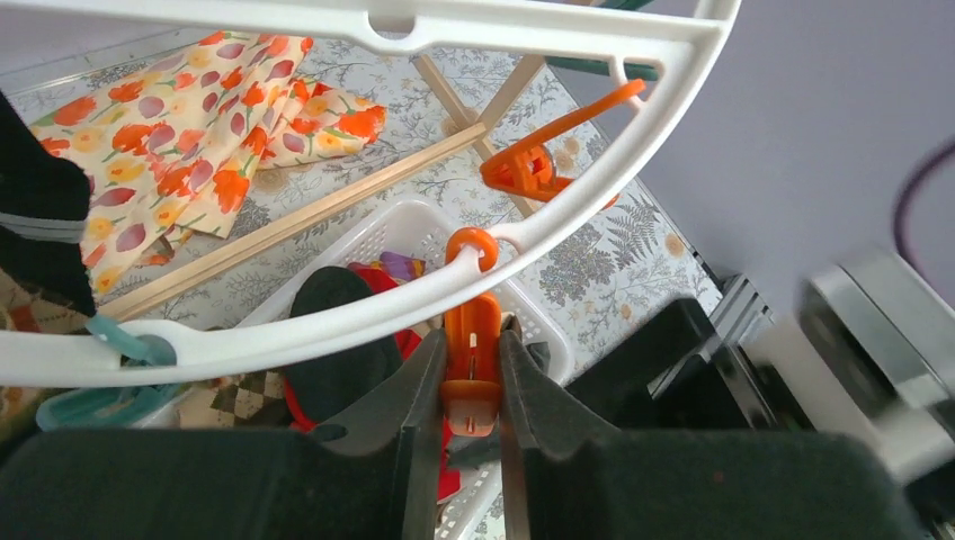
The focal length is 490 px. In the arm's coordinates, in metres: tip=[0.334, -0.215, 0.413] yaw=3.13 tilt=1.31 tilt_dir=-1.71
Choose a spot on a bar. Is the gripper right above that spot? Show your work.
Bar: pixel (304, 219)
Going straight down, the gripper lands at: (308, 436)
Offset right in the picture ~ -0.039 m
Offset up in the picture ~ 0.223 m
Picture right, in the arm's axes = (cos(yaw), sin(yaw)) = (cos(3.13), sin(3.13)) = (-1.000, 0.012)
Picture up, in the arm's axes = (-sin(yaw), cos(yaw)) = (-0.012, -1.000)
Move = offset right * picture right + offset up * picture up = -0.039 * (-1.000, 0.012) + 0.223 * (-0.012, -1.000) = (0.036, -0.223) m
New position = tip + move = (0.334, -0.215) + (0.036, -0.223) = (0.370, -0.438) m
Distance to move = sqrt(0.036**2 + (-0.223)**2) = 0.226 m
Lined up (within 0.02 m)? 0.226 >= 0.02, so no
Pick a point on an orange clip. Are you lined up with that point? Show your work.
Orange clip: pixel (471, 377)
Going straight down, the gripper lands at: (308, 436)
Offset right in the picture ~ -0.009 m, ignoring height (the point only appears right of the landing spot because of the viewpoint)
Offset up in the picture ~ -0.017 m, ignoring height (the point only appears above the landing spot because of the viewpoint)
Picture right, in the arm's axes = (cos(yaw), sin(yaw)) = (cos(3.13), sin(3.13)) = (-1.000, 0.012)
Picture up, in the arm's axes = (-sin(yaw), cos(yaw)) = (-0.012, -1.000)
Move = offset right * picture right + offset up * picture up = -0.009 * (-1.000, 0.012) + (-0.017) * (-0.012, -1.000) = (0.009, 0.017) m
New position = tip + move = (0.334, -0.215) + (0.009, 0.017) = (0.343, -0.198) m
Distance to move = sqrt(0.009**2 + 0.017**2) = 0.019 m
Lined up (within 0.02 m)? 0.019 < 0.02, so yes
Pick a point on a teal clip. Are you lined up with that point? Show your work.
Teal clip: pixel (114, 339)
Going straight down, the gripper lands at: (308, 436)
Offset right in the picture ~ -0.087 m
Offset up in the picture ~ -0.016 m, ignoring height (the point only appears above the landing spot because of the viewpoint)
Picture right, in the arm's axes = (cos(yaw), sin(yaw)) = (cos(3.13), sin(3.13)) = (-1.000, 0.012)
Picture up, in the arm's axes = (-sin(yaw), cos(yaw)) = (-0.012, -1.000)
Move = offset right * picture right + offset up * picture up = -0.087 * (-1.000, 0.012) + (-0.016) * (-0.012, -1.000) = (0.087, 0.015) m
New position = tip + move = (0.334, -0.215) + (0.087, 0.015) = (0.421, -0.200) m
Distance to move = sqrt(0.087**2 + 0.015**2) = 0.088 m
Lined up (within 0.02 m)? 0.088 >= 0.02, so no
